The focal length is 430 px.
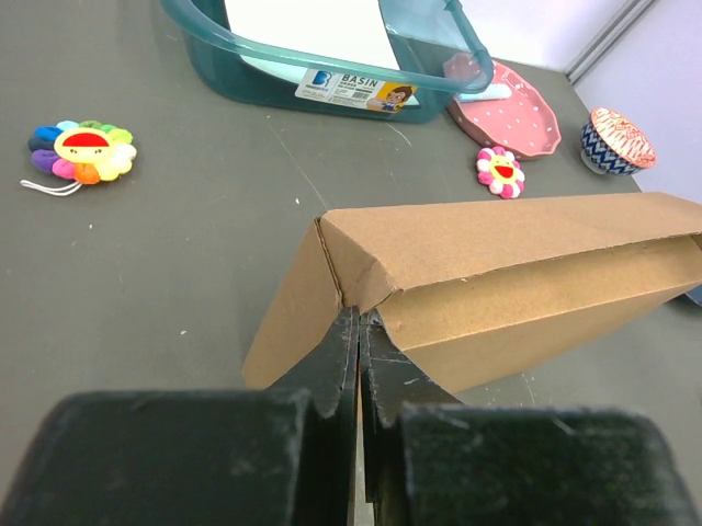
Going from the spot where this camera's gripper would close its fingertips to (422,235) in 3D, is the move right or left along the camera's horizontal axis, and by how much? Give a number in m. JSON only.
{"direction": "right", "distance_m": 0.024}

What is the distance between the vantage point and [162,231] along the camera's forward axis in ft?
1.098

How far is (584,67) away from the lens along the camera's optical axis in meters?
0.809

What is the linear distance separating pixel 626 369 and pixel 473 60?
1.302 feet

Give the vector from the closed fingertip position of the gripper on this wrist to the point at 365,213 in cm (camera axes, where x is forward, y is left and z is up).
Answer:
(2.3, -0.3, 3.9)

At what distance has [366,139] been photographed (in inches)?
18.96

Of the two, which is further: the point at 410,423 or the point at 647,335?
the point at 647,335

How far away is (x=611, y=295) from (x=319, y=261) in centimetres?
15.2

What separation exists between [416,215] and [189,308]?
0.209 meters

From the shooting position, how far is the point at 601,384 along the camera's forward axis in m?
0.438

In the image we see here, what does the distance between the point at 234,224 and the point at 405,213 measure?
223 millimetres

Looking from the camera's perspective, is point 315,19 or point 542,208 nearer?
point 542,208

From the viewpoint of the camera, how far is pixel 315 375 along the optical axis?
0.088m

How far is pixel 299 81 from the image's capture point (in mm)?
411

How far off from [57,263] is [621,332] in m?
0.555

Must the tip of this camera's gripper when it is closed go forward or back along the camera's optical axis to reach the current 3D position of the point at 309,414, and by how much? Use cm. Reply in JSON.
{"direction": "back", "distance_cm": 11.0}

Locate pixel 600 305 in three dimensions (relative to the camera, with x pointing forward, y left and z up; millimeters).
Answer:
(211, -121, -21)

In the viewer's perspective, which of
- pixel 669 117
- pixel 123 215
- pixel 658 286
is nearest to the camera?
pixel 658 286

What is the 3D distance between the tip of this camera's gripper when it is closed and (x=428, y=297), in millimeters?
44

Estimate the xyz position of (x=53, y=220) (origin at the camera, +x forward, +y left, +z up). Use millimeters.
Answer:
(306, 219, 31)

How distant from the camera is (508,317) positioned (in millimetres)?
187

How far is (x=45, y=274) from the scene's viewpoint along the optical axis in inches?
11.30

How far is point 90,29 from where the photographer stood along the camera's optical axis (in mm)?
405

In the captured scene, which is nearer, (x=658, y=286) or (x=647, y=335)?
(x=658, y=286)

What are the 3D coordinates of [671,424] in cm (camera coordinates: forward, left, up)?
(44.8, -33.3, -17.0)

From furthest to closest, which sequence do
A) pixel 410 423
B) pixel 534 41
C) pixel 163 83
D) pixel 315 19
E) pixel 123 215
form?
pixel 534 41 > pixel 315 19 > pixel 163 83 > pixel 123 215 > pixel 410 423

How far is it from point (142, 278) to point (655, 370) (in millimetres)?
534
